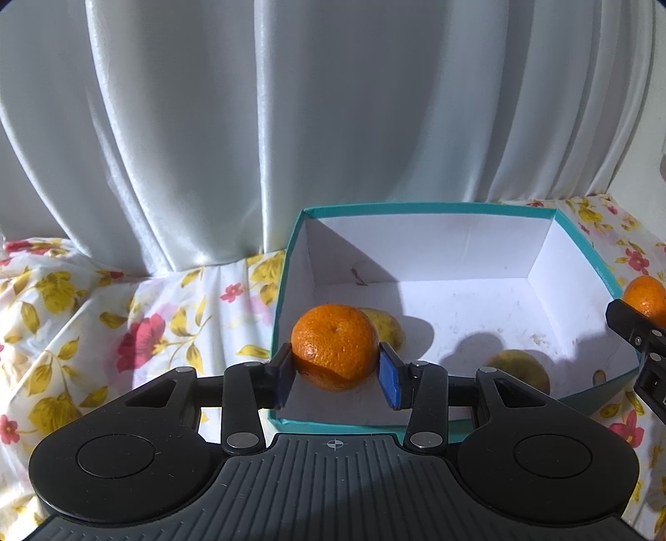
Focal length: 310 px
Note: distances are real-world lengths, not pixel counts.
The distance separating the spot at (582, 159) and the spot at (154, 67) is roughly 0.65m.
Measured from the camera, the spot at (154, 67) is 0.20m away.
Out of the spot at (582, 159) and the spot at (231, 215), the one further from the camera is the spot at (582, 159).
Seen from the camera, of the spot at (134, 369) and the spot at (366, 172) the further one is the spot at (366, 172).
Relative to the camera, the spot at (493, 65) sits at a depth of 0.27m.
